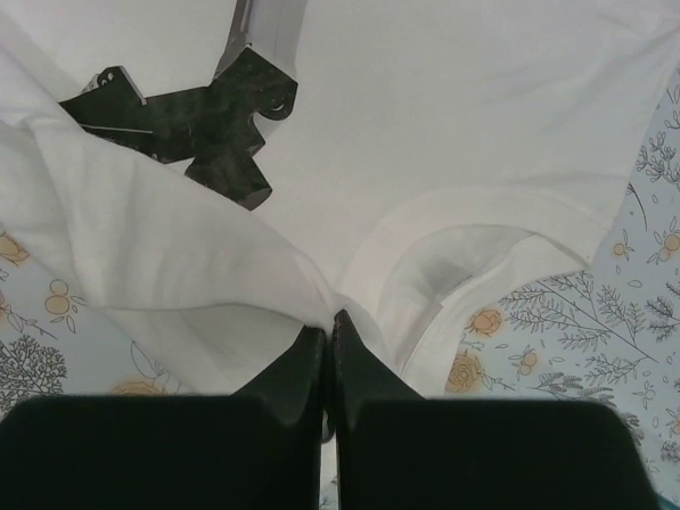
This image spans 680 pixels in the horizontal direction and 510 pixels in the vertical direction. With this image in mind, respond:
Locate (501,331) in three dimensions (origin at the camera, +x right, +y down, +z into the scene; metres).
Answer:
(0.108, 0.051, 0.299)

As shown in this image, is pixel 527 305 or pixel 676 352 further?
pixel 676 352

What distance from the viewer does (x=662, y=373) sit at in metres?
0.328

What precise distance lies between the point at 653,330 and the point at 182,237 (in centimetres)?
32.8

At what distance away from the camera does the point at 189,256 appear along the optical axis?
0.589ft

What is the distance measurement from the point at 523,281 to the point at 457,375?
75mm

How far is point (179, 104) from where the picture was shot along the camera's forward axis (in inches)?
9.55

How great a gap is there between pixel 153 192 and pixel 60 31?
12.0 cm

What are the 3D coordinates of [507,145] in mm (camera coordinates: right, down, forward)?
(105, -69, 281)

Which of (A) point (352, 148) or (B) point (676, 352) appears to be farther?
(B) point (676, 352)

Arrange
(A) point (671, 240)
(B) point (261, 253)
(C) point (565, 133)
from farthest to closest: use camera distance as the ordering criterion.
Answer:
(A) point (671, 240) > (C) point (565, 133) > (B) point (261, 253)

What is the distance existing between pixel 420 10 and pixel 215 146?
142 millimetres

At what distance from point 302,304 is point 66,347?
0.172 m

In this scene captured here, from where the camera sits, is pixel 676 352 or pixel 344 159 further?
pixel 676 352

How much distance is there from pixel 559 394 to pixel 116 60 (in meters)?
0.349

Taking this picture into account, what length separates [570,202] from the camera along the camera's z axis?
0.964ft

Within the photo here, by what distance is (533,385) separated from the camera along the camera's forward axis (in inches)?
12.20

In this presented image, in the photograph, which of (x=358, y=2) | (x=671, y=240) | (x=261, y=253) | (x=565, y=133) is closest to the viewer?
(x=261, y=253)

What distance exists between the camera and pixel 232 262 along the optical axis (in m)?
0.175

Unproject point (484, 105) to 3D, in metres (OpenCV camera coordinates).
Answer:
(0.088, -0.091, 0.274)

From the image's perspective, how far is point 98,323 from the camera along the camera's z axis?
252 millimetres

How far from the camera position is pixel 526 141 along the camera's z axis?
0.927 feet

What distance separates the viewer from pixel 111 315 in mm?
249
